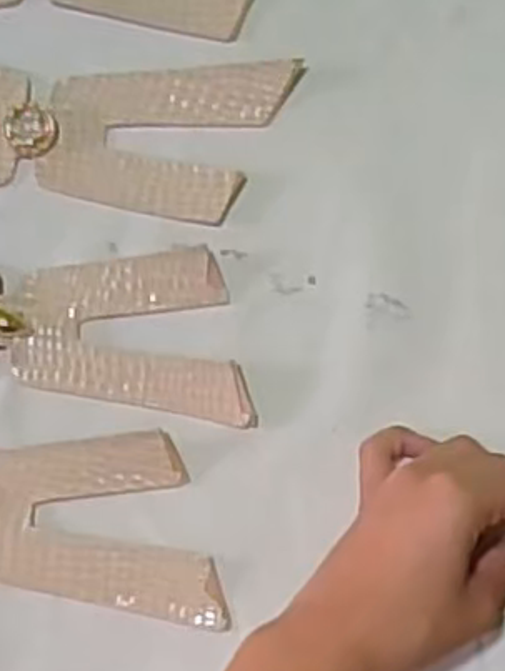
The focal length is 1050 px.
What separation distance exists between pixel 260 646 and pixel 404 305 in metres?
0.166

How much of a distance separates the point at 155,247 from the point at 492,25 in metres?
0.183

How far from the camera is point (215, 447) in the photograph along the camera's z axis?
1.531 ft

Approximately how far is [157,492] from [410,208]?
0.169m

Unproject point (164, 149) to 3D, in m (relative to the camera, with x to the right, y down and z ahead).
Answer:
(-0.040, -0.086, 0.502)

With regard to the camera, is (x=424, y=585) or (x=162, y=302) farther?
(x=162, y=302)

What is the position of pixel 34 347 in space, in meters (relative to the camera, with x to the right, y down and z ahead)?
(-0.098, 0.006, 0.491)

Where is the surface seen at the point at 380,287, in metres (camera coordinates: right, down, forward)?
(0.057, -0.021, 0.468)

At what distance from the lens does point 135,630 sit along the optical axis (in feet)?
1.503

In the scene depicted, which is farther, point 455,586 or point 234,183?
point 234,183

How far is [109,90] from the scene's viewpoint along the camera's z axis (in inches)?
20.10

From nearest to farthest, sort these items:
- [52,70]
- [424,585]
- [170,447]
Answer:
[424,585] → [170,447] → [52,70]

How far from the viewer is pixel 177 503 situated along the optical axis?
0.465 metres

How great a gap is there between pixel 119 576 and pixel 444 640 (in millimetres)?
156

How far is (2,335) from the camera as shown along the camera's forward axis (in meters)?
0.494

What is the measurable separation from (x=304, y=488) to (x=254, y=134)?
0.165 metres

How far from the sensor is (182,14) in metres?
0.509

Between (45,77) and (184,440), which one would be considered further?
(45,77)

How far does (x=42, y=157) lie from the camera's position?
0.509 metres

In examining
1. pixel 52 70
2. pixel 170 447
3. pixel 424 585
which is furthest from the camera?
pixel 52 70

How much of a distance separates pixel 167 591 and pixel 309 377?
112mm

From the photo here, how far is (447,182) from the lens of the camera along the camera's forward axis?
471 mm

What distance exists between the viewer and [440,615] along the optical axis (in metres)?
0.374
